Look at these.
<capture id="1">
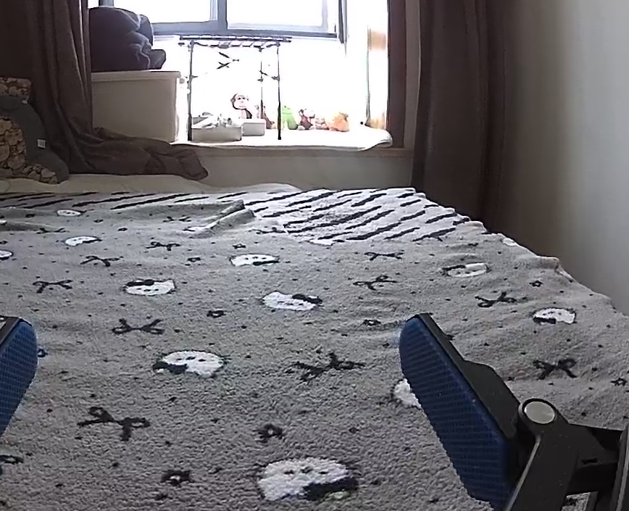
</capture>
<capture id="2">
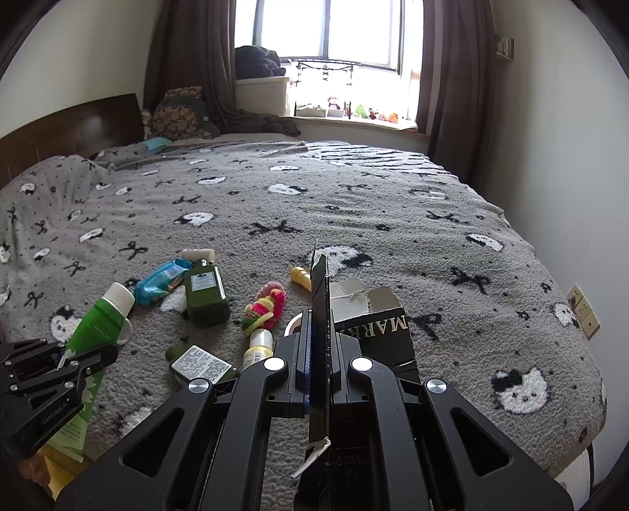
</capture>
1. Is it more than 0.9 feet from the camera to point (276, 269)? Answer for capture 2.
yes
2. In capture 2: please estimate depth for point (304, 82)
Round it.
6 feet
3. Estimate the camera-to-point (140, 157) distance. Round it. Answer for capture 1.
5 feet
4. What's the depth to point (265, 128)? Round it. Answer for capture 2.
5 feet
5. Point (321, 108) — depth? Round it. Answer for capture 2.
5 feet
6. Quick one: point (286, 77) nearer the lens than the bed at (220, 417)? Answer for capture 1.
no
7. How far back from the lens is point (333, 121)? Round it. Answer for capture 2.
5 feet
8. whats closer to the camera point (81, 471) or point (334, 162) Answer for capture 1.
point (81, 471)
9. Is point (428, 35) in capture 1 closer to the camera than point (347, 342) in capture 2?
no
